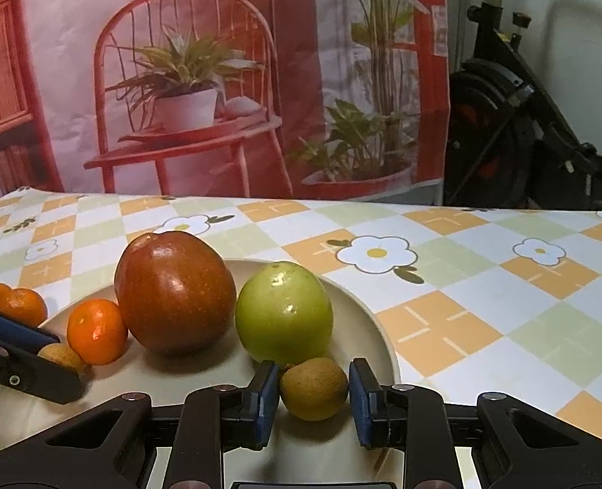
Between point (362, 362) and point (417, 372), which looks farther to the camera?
point (417, 372)

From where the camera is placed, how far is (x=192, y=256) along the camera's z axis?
0.192m

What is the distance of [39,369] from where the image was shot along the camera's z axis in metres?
0.151

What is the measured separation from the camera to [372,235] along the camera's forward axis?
31.7 centimetres

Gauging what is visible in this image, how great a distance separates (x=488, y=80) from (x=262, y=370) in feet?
3.849

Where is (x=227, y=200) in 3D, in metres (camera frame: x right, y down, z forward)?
(-0.076, -0.046, 0.425)

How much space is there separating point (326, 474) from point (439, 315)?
0.119 metres

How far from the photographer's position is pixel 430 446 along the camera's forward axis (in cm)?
6.7

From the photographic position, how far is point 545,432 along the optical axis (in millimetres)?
67

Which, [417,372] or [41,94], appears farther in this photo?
[41,94]

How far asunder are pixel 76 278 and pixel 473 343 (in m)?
0.292

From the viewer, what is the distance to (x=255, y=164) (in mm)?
987

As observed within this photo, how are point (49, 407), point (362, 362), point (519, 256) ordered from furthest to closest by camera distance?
point (519, 256), point (49, 407), point (362, 362)

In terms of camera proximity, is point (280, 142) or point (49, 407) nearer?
point (49, 407)

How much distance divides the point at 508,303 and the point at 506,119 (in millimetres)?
957

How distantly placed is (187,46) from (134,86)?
142mm

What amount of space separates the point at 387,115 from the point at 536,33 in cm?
66.3

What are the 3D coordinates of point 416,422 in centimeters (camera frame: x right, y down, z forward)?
(2.4, 3.6, 7.7)

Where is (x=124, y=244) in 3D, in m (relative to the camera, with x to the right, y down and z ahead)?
(-0.158, -0.002, 0.350)

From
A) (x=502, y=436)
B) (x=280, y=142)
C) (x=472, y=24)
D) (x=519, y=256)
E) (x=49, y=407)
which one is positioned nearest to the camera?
(x=502, y=436)

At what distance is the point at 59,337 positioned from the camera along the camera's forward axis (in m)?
0.206

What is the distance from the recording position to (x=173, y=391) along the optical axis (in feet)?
0.598

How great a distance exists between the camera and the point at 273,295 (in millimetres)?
177
